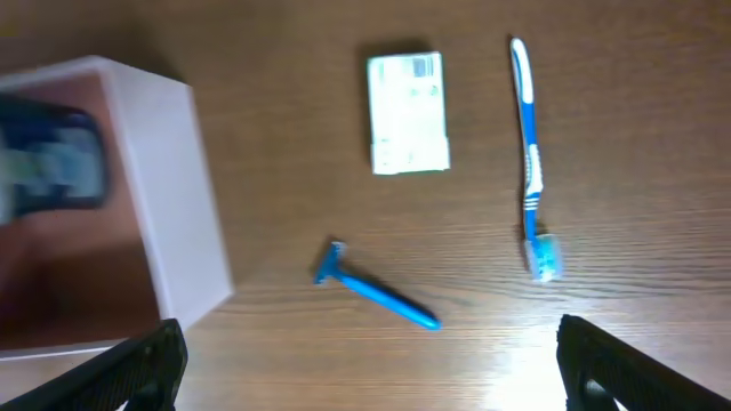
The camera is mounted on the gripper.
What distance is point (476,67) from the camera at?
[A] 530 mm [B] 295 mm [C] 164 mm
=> B
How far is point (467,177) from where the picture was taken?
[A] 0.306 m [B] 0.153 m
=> A
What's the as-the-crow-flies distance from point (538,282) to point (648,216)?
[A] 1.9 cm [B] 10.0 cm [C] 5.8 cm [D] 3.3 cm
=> B
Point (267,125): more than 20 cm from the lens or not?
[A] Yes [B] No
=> A
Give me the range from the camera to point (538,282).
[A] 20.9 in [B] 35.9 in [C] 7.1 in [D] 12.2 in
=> D
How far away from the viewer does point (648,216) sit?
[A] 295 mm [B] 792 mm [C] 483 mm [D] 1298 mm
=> A
